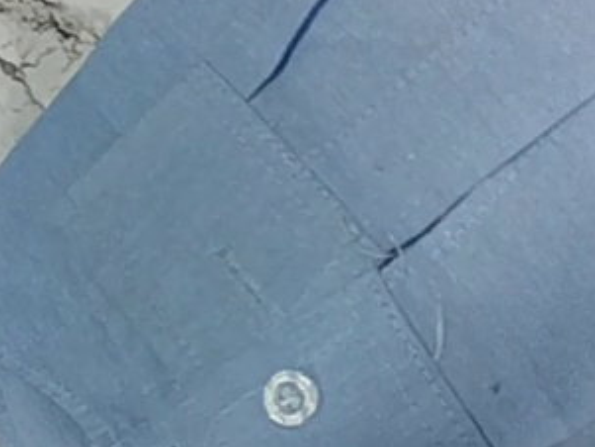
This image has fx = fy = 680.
### Depth estimate for point column 78, row 355, please.
0.157 m

### Depth estimate for point column 123, row 210, please.
0.157 m

### Depth estimate for point column 218, row 135, please.
0.152 m

### Depth estimate for point column 544, row 6, please.
0.127 m

### Depth estimate for point column 408, row 36, please.
0.139 m

### Depth estimate for point column 313, row 58, please.
0.148 m

### Find the distance between point column 170, row 313 and the camera.
0.150 m

### Taking depth into account, what's the distance between point column 170, row 313 and point column 313, row 58?
0.065 m

